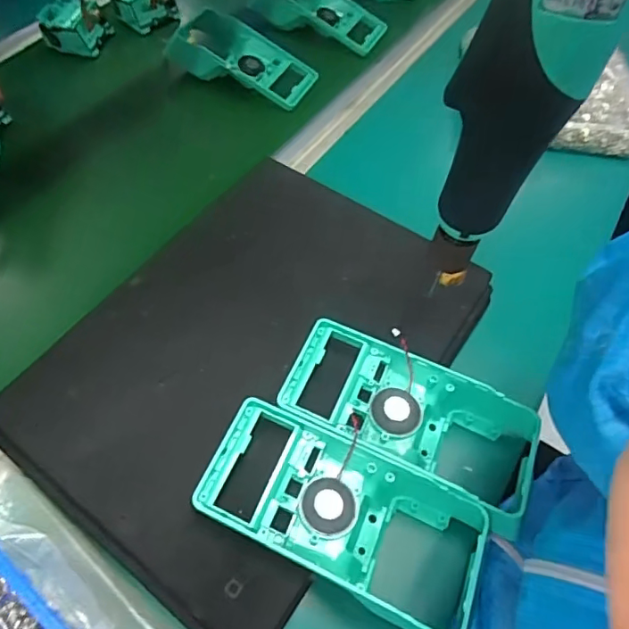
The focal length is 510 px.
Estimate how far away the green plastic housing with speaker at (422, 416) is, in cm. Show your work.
Endpoints: (298, 353), (531, 482)
True span ≈ 18.7 cm
Span in pixels = √((531 - 298)² + (482 - 353)²) = 266 px
Distance from the camera = focal length × true span / span in pixels = 510 × 18.7 / 266 = 35.9 cm
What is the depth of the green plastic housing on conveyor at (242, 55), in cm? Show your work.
Endpoints: (178, 27), (303, 98)
True span ≈ 18.3 cm
Span in pixels = √((303 - 178)² + (98 - 27)²) = 144 px
Distance from the camera = focal length × true span / span in pixels = 510 × 18.3 / 144 = 64.8 cm
